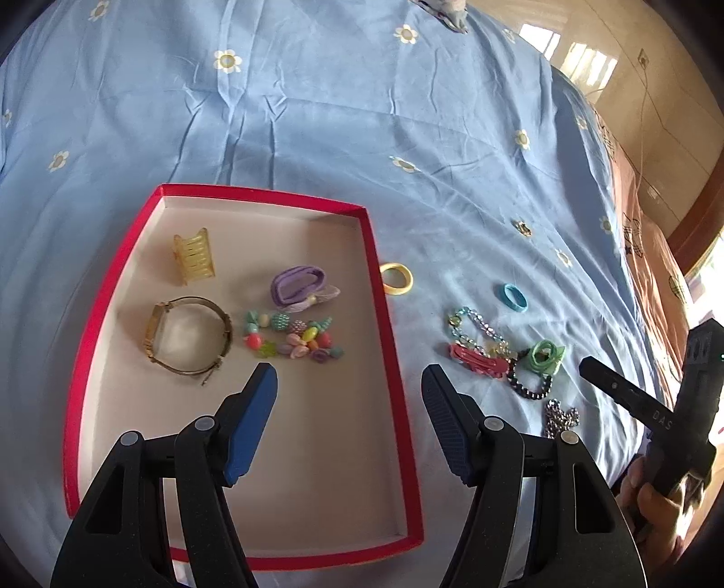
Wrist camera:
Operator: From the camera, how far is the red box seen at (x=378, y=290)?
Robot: 217 millimetres
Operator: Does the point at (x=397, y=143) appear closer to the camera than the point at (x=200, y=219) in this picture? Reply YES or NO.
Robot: NO
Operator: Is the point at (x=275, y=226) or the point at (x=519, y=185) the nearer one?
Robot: the point at (x=275, y=226)
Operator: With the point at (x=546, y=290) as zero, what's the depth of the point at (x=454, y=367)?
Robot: -83 millimetres
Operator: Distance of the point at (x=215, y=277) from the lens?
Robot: 204 millimetres
